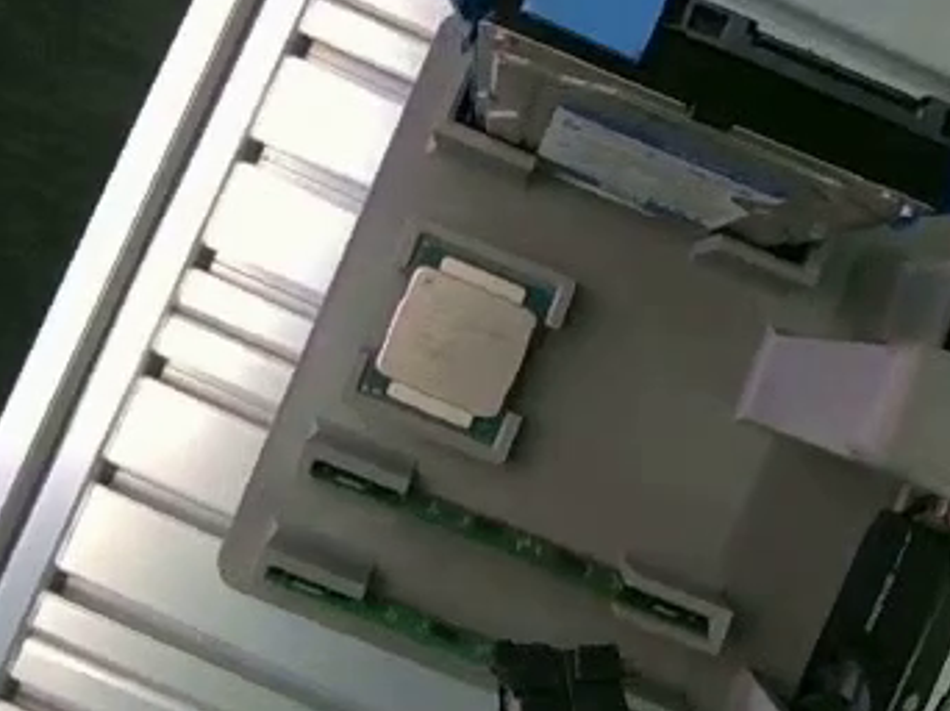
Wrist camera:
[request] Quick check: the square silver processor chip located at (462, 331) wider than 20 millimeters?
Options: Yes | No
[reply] Yes
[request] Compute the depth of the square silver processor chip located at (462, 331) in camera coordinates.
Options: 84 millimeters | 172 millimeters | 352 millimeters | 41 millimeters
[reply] 352 millimeters
